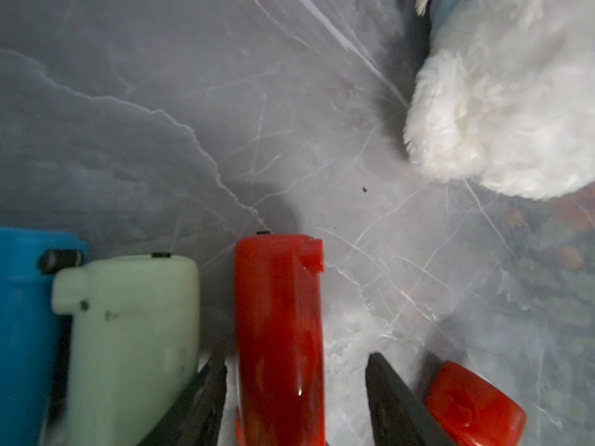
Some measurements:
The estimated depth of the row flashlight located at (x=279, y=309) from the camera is 0.088 m.
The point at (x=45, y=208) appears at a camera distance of 0.090 m.
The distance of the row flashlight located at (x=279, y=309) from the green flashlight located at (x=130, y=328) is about 0.044 m.
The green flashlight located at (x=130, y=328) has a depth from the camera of 0.070 m.
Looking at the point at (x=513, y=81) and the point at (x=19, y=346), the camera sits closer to the point at (x=19, y=346).
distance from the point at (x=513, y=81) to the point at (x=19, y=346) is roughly 0.186 m
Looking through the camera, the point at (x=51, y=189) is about 0.091 m away.
